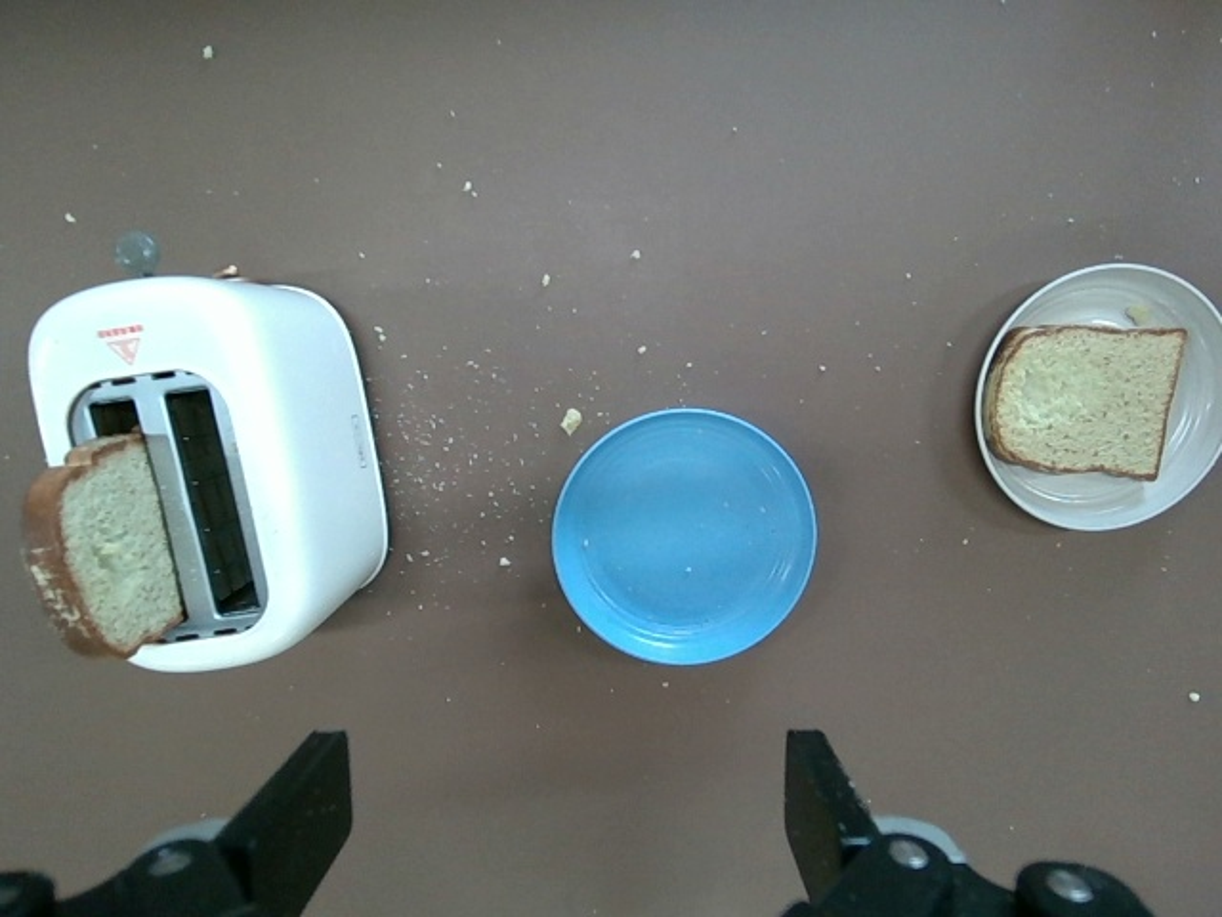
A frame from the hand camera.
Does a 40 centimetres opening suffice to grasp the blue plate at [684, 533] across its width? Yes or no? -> yes
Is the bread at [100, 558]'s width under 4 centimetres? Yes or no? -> no
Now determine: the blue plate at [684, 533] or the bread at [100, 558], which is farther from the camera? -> the blue plate
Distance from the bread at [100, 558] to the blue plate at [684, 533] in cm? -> roughly 37.2 centimetres
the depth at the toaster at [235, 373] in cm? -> roughly 39.3 centimetres
